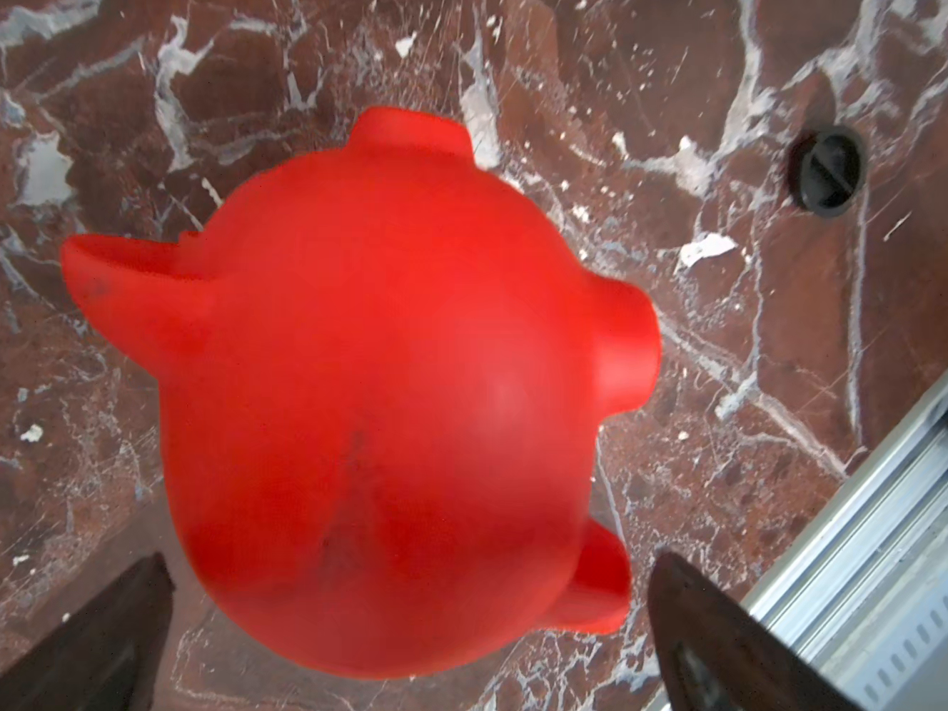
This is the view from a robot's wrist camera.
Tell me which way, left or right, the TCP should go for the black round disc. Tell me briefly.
Going by the photo, right.
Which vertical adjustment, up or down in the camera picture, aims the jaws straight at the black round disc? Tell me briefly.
Up in the wrist-cam view.
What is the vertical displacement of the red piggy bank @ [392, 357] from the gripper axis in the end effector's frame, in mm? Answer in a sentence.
I'd say 47 millimetres up.
